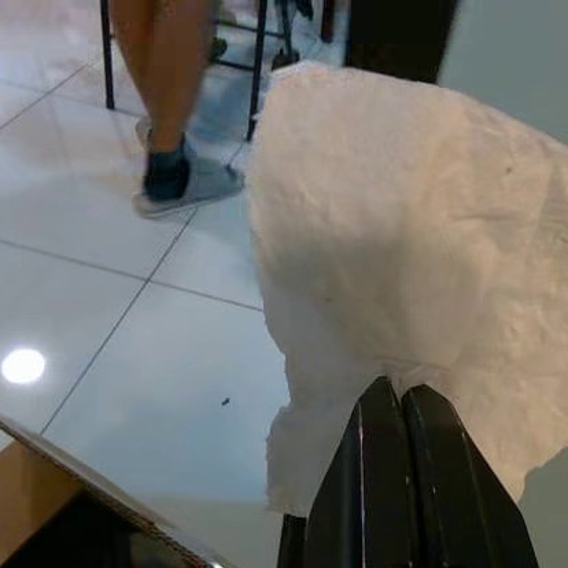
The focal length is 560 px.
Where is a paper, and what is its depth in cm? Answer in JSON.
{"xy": [443, 247], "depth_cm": 10.8}
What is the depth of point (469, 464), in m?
0.08
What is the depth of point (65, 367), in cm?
90.1
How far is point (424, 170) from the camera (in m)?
0.10
